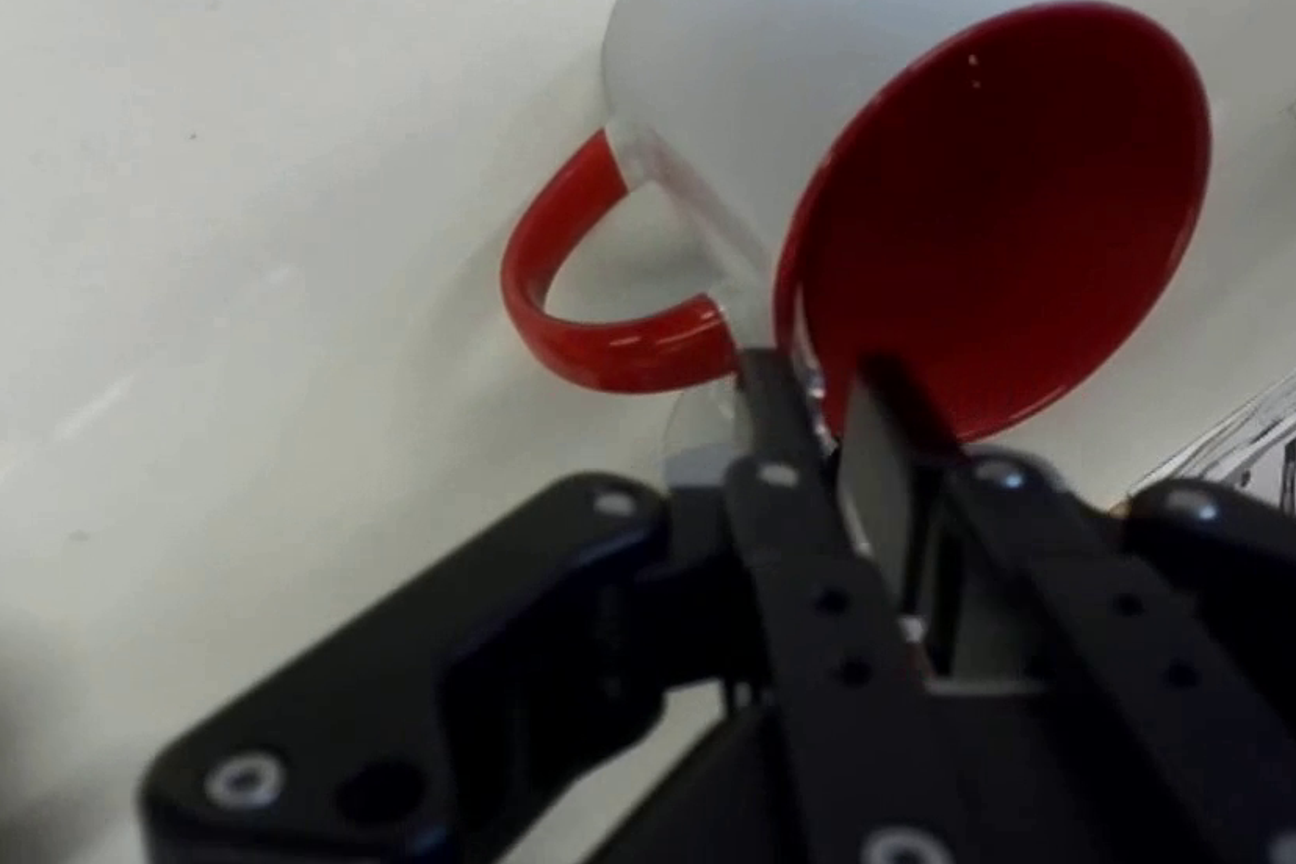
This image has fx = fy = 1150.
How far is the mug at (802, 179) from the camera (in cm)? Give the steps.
Real size: about 12.2 cm
Opposite edges: (609, 121), (1162, 289)
Size in the image = sqrt((1162 - 609)^2 + (289 - 121)^2) = 578 px
Depth = focal length * real size / size in the image = 1150 * 12.2 / 578 = 24.3 cm
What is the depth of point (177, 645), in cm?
32.4
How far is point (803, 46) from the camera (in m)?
0.203
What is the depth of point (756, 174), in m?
0.200
